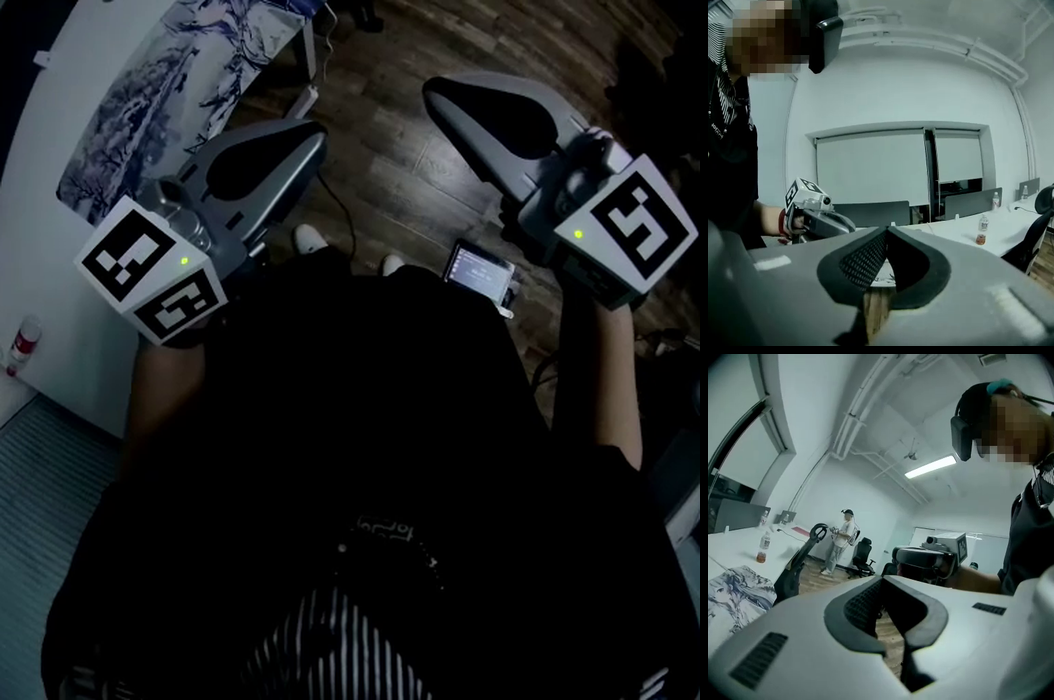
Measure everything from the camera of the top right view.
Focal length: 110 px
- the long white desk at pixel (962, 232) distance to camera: 67.7 centimeters
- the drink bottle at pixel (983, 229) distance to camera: 47.6 centimeters
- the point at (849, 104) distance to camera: 103.7 centimeters
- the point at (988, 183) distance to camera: 103.1 centimeters
